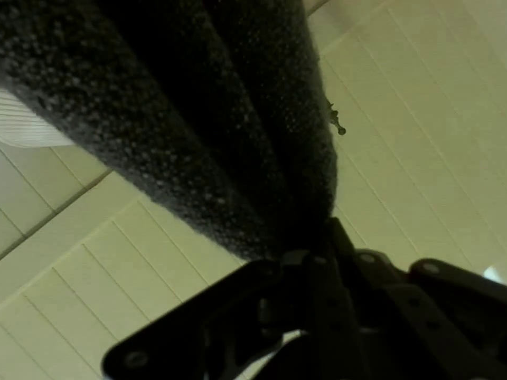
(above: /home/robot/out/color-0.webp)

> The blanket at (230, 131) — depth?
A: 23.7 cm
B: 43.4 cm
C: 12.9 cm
C: 12.9 cm
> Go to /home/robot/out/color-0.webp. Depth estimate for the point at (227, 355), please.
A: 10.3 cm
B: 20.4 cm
A: 10.3 cm
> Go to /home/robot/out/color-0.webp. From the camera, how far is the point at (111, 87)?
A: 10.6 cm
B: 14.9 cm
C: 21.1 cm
A: 10.6 cm
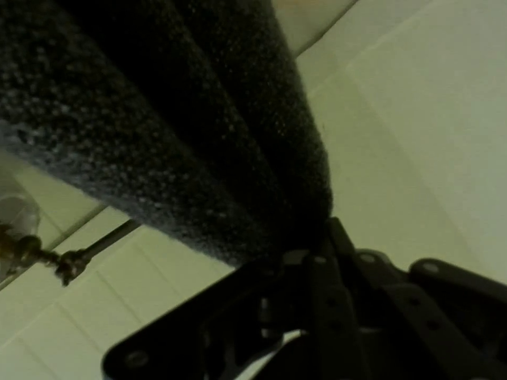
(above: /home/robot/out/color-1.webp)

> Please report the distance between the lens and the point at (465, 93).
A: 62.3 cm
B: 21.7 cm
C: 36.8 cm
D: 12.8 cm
A: 62.3 cm
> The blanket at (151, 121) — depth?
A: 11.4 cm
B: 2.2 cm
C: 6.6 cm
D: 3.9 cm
A: 11.4 cm
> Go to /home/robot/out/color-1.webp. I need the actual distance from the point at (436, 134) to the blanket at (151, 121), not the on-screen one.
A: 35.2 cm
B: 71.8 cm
B: 71.8 cm
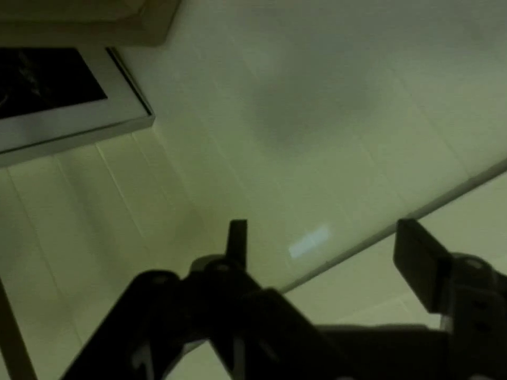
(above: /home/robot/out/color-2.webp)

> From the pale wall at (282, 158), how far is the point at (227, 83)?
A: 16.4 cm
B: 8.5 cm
A: 16.4 cm
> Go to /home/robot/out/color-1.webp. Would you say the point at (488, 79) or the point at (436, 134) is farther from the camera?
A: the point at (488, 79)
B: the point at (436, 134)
B: the point at (436, 134)
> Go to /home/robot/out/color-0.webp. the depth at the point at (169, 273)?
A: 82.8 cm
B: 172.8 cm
A: 82.8 cm
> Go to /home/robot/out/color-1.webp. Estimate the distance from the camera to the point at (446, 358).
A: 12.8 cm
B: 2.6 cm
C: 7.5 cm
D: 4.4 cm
C: 7.5 cm
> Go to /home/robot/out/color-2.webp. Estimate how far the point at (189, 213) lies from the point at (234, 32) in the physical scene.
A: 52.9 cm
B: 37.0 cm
B: 37.0 cm
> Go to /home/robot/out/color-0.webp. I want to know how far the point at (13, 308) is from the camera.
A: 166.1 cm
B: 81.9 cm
B: 81.9 cm
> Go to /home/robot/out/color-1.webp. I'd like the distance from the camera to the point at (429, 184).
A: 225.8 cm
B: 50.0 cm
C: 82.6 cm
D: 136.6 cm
C: 82.6 cm
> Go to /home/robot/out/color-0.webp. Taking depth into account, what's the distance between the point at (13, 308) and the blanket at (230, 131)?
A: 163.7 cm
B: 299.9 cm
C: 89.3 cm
C: 89.3 cm
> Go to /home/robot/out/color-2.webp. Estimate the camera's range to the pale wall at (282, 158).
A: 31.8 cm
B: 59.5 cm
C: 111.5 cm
B: 59.5 cm
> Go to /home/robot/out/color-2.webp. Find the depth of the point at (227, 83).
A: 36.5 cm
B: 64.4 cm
B: 64.4 cm
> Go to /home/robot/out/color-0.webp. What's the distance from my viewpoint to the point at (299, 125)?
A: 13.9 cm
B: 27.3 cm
A: 13.9 cm
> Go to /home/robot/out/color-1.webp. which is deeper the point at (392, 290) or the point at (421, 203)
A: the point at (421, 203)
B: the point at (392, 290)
A: the point at (421, 203)
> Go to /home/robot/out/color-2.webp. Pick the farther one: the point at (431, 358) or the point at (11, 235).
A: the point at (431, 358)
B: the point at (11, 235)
B: the point at (11, 235)
